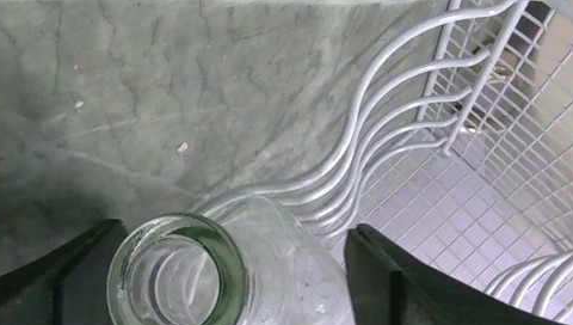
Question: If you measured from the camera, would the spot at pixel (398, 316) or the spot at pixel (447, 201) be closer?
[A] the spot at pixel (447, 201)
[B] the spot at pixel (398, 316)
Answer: [B] the spot at pixel (398, 316)

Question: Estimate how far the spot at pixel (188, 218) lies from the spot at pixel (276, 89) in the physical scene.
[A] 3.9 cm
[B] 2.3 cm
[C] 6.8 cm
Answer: [C] 6.8 cm

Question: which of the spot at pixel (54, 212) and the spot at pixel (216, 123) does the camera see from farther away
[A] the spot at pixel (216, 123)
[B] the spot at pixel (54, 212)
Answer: [A] the spot at pixel (216, 123)

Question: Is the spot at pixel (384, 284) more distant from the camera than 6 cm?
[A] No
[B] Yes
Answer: [B] Yes

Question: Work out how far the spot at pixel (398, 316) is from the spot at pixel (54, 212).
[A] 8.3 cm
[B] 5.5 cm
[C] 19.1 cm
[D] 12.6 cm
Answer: [A] 8.3 cm

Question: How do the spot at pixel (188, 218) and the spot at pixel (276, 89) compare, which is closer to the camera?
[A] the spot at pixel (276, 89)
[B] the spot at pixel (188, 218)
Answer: [B] the spot at pixel (188, 218)

